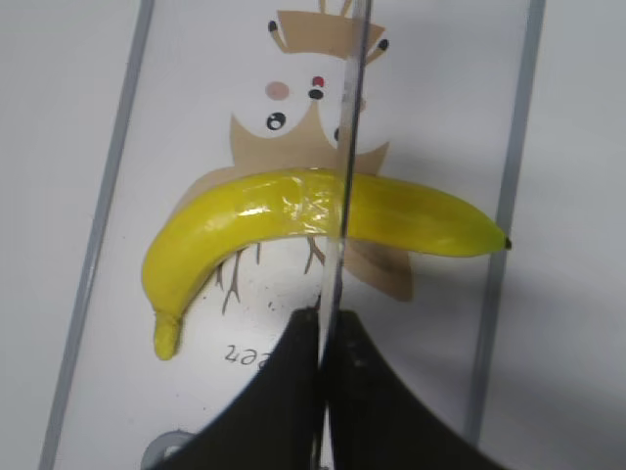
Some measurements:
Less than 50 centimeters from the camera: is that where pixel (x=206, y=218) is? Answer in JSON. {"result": true}
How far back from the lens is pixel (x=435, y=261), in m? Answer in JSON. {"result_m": 0.249}
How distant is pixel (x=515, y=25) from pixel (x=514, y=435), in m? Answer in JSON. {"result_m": 0.210}
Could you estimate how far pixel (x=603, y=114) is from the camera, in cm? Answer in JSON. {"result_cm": 24.9}
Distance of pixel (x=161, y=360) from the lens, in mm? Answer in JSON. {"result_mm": 260}
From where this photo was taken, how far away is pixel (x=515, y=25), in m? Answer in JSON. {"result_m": 0.249}
